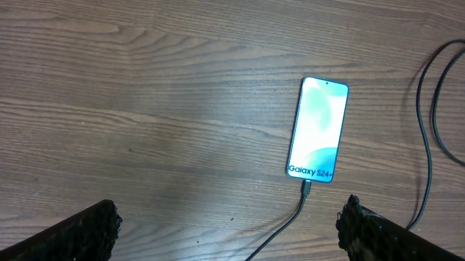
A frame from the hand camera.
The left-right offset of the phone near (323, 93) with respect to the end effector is 14 cm to the right.
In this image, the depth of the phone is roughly 36 cm.
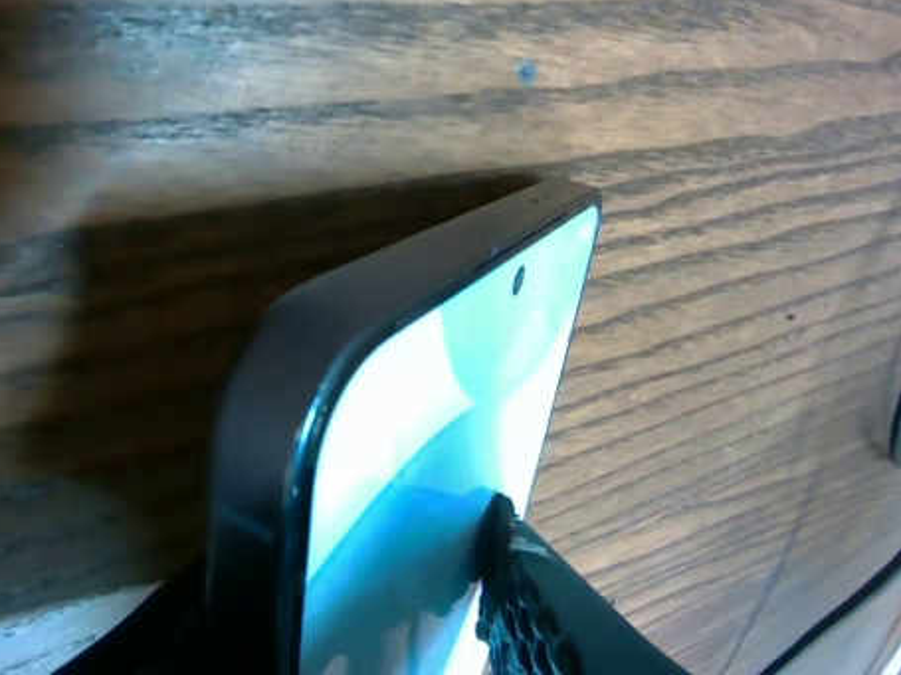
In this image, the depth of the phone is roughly 6 cm.
